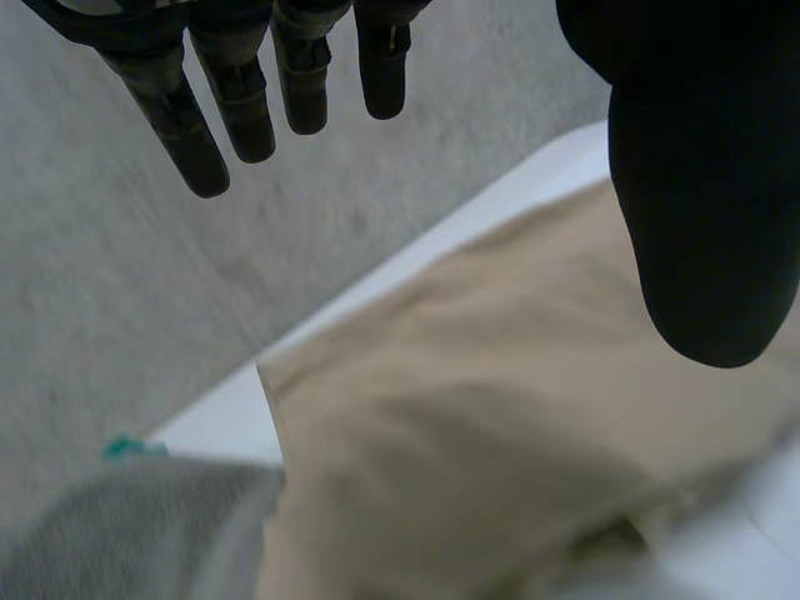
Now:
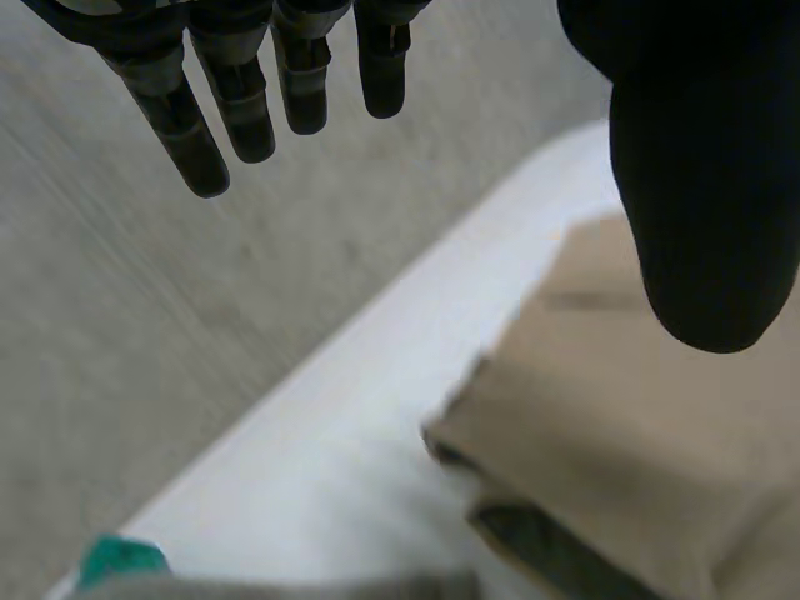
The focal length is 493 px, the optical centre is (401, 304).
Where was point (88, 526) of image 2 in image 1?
[105, 441]
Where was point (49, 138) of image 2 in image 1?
[98, 96]
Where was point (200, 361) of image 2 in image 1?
[214, 308]
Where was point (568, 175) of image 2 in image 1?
[564, 167]
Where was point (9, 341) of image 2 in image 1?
[51, 271]
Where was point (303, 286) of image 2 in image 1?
[311, 250]
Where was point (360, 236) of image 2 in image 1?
[368, 210]
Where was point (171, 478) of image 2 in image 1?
[180, 408]
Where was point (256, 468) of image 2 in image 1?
[255, 398]
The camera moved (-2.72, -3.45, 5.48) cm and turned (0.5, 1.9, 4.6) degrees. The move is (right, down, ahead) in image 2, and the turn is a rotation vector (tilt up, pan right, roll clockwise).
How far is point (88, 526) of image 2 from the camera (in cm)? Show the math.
Match in image 1: (105, 441)
Lens distortion: small
Without the rotation = (105, 441) rotated by (-0.5, -1.9, -4.6) degrees = (94, 473)
Disparity in y = 473 - 526 = -53 px
Pixels from centre = 473 - 304 = 169 px
Depth = (focal length * move down - pixels from centre * move ahead) / disparity = (493 * (-3.45) - 169 * 5.48) / (-53) = (-1700.85 - 926.12) / (-53) = -2626.97 / (-53) = 49.6 cm
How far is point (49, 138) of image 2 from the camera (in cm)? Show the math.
Match in image 1: (98, 96)
Lens distortion: small
Without the rotation = (98, 96) rotated by (-0.5, -1.9, -4.6) degrees = (60, 123)
Disparity in y = 123 - 138 = -15 px
Pixels from centre = 123 - 304 = -181 px
Depth = (focal length * move down - pixels from centre * move ahead) / disparity = (493 * (-3.45) - (-181) * 5.48) / (-15) = (-1700.85 - (-991.88)) / (-15) = -708.97 / (-15) = 47.3 cm
